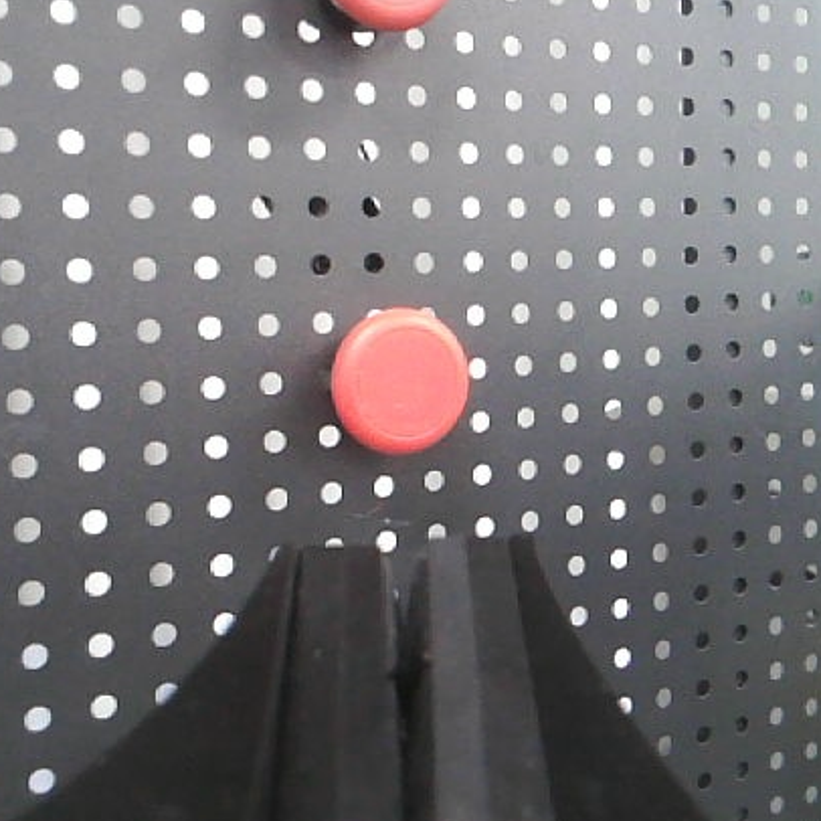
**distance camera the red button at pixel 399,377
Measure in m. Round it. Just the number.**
0.26

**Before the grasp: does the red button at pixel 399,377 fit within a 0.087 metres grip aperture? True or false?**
true

